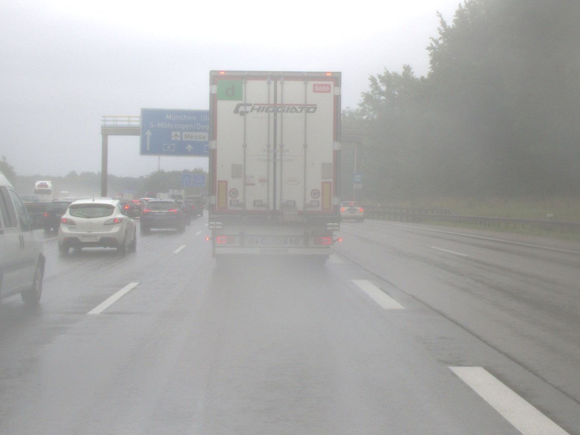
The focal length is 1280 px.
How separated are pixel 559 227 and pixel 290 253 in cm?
3936

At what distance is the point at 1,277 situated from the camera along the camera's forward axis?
1409 cm

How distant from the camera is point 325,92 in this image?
24960mm

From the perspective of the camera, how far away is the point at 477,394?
9.88 metres

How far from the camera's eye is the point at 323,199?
2503 cm

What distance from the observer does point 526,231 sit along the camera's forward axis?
213ft

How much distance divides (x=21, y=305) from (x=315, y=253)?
38.4 ft

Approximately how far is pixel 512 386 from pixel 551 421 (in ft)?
5.11

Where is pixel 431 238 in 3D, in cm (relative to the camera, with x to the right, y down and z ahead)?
(274, 40, 2481)

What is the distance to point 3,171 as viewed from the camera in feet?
51.5

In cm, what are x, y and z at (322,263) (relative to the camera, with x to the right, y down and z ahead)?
(64, 90, 2504)

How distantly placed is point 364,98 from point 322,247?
301cm

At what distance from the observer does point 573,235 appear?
56.1 meters

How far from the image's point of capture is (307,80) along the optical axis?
985 inches

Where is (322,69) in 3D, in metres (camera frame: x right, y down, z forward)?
(0.64, -2.87, 24.94)

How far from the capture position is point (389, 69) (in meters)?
25.0
